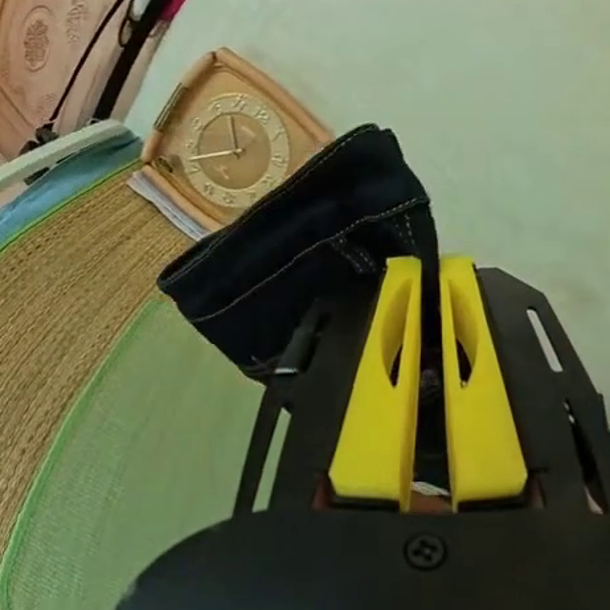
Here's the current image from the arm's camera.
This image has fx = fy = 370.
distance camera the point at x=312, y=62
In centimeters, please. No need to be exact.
86

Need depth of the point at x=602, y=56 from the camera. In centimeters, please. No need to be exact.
62

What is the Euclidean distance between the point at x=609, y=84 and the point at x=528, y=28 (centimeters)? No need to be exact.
29

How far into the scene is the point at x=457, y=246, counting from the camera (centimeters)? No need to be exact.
109

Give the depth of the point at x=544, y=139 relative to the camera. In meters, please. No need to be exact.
0.81

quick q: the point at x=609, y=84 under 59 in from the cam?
Yes

